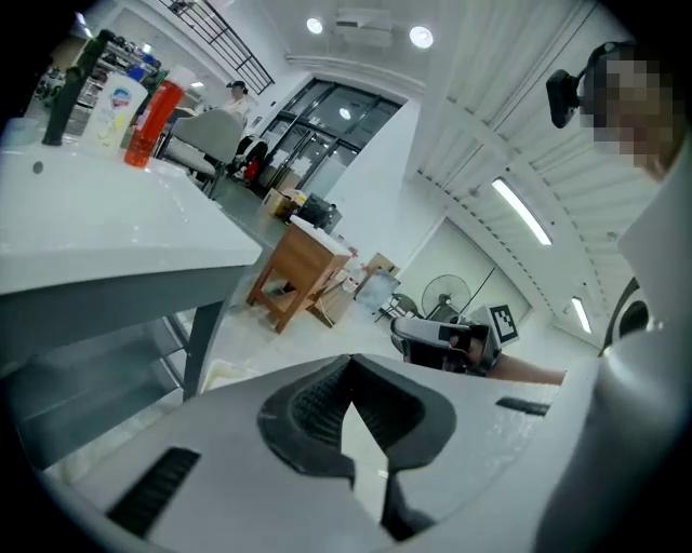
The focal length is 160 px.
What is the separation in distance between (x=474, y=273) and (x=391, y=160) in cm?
313.8

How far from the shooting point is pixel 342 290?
2785 millimetres

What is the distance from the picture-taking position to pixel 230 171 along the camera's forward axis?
3.59 meters

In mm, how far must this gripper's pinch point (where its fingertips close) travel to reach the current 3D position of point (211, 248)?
200

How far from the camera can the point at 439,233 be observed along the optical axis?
320.2 cm

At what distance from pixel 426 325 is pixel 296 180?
4.70 metres

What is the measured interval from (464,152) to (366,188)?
2.03 meters

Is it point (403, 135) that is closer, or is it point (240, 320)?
point (240, 320)

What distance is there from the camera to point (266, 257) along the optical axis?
1478mm

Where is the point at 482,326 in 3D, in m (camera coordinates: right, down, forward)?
(0.175, 0.068, 0.169)

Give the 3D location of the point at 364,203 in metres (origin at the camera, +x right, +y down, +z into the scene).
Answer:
(0.387, -1.512, 3.326)

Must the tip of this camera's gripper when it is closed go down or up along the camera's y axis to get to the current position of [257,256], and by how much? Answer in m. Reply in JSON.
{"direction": "up", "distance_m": 0.083}

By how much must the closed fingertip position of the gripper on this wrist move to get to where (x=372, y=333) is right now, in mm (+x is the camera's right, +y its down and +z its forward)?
(363, 808, 2161)

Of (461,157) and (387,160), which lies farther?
(387,160)

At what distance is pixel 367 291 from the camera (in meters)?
3.00

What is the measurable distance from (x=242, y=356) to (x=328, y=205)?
2505 millimetres

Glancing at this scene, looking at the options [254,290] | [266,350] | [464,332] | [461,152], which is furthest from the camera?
[461,152]

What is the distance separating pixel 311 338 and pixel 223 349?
761 millimetres

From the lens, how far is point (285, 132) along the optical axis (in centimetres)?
373.6

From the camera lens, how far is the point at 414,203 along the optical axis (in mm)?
3151

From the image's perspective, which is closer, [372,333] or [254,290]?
[254,290]

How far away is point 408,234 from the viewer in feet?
10.67

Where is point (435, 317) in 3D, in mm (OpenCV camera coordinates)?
(1455, 712, 2456)

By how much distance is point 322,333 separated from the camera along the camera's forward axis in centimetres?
155.4

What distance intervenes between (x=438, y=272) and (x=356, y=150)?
3.56 m

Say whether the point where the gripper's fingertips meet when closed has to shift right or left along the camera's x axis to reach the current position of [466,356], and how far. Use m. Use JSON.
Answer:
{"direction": "right", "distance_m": 0.145}

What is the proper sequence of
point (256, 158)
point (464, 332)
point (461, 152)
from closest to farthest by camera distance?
point (464, 332) < point (461, 152) < point (256, 158)
